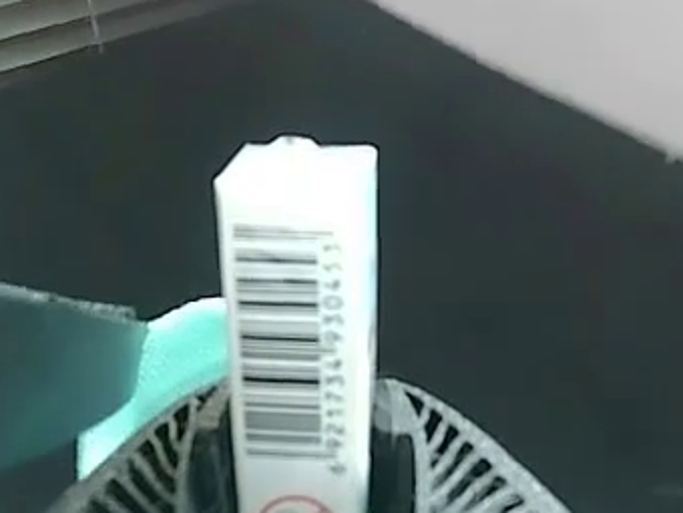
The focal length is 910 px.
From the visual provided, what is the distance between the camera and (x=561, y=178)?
1.729ft

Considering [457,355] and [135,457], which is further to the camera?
[457,355]

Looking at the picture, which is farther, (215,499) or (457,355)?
(457,355)

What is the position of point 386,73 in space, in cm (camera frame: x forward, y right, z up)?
(62.4, 3.1, 12.5)

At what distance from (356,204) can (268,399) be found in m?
0.027

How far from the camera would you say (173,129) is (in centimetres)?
57.1

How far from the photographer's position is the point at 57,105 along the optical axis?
595 millimetres

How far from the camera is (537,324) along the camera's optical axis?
0.436m

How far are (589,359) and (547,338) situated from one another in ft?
0.070

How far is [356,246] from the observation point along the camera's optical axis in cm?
10.7

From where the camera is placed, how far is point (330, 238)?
10.5cm

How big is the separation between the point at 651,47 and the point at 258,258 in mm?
582

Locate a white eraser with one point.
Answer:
[294,330]

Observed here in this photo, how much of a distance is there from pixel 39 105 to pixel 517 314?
346mm

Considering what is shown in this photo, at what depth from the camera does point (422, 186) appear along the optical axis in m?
0.522

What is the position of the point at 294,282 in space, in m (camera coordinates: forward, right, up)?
(0.108, -0.006, -0.003)

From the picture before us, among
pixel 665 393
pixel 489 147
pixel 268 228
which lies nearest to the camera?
pixel 268 228

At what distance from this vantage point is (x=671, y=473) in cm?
36.8
